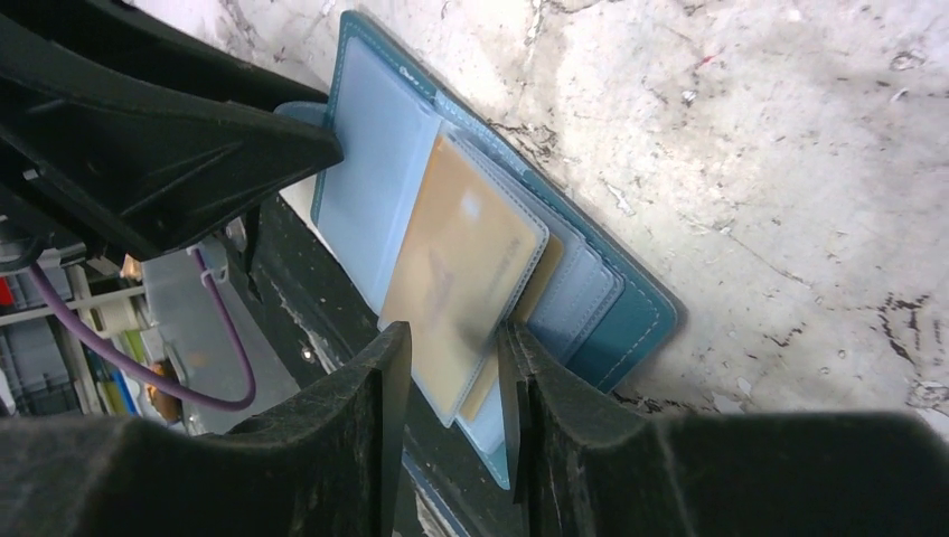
- My fingers vs the gold credit card seen at (476, 237): how far apart, left to right in millimeters?
= right: 6
- If I'm looking through this camera, how far away is the gold credit card seen at (476, 237) in millimeters?
= 153
